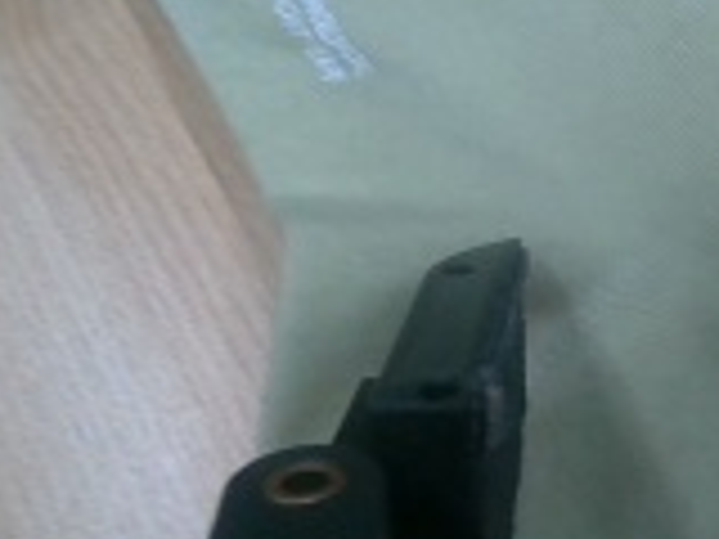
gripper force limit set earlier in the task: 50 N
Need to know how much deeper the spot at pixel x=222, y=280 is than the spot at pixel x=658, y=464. 4.5 cm
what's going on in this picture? a dark gripper finger is held over a pale green, cloth-like surface with some white markings, next to a light wood-grain surface.
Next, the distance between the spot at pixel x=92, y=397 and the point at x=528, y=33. 7.0 cm
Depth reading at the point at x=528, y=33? 12.2 cm
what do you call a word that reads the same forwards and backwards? it's called a palindrome.
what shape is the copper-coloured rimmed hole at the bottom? round, like a ring
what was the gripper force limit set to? 50 N
